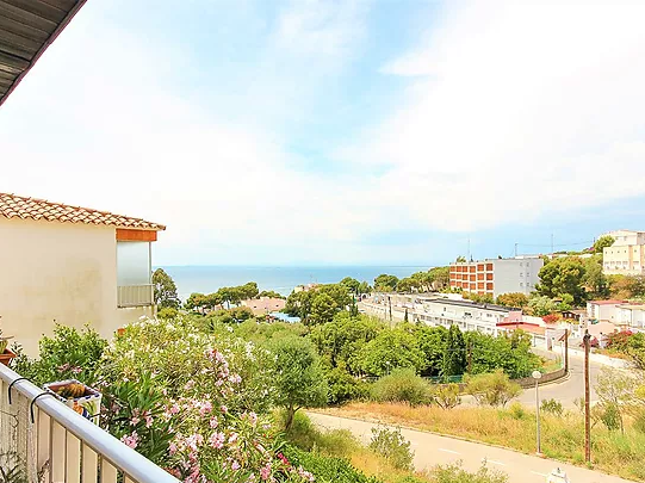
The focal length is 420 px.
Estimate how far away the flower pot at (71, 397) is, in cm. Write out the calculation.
Endpoints: (43, 384), (99, 417)
Real size ~ 26.8 cm
Apparent size = sqrt((99 - 43)**2 + (417 - 384)**2) = 65 px
Depth = focal length * real size / apparent size = 420 * 26.8 / 65 = 173.2 cm
